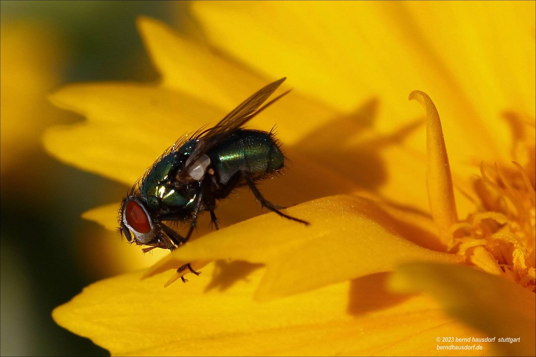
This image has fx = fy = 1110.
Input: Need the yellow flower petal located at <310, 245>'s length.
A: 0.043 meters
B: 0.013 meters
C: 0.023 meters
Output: B
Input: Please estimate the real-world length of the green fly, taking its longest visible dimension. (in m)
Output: 0.011 meters.
